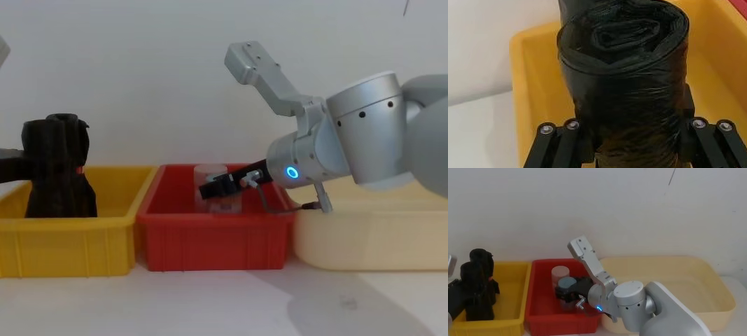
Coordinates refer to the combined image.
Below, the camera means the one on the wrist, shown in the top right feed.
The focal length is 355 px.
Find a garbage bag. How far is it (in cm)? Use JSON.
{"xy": [621, 75], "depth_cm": 12.7}
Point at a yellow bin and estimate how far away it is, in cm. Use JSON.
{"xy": [530, 75], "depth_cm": 27.2}
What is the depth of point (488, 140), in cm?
30.6
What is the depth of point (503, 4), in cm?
28.2
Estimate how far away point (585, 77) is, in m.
0.13
